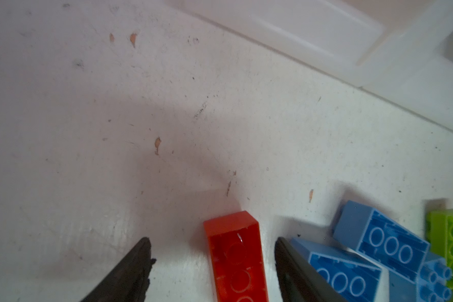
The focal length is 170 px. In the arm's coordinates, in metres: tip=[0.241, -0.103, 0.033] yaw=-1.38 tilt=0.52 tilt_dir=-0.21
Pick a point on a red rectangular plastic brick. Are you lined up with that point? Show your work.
Red rectangular plastic brick: at (232, 232)
Going straight down, the gripper lands at: (209, 245)
Offset right in the image ~ 0.014 m
Offset up in the image ~ 0.005 m
Image right, in the arm's axes = (cos(yaw), sin(yaw)) = (cos(-1.38), sin(-1.38)) = (0.190, -0.982)
Image up, in the arm's axes = (-sin(yaw), cos(yaw)) = (0.982, 0.190)
Move = offset right * image right + offset up * image up = 0.014 * (0.190, -0.982) + 0.005 * (0.982, 0.190) = (0.008, -0.013) m
New position = tip + move = (0.241, -0.103) + (0.008, -0.013) = (0.249, -0.116) m
Length of the move = sqrt(0.008**2 + (-0.013)**2) = 0.015 m
Lined up (within 0.02 m)? 0.015 < 0.02, so yes
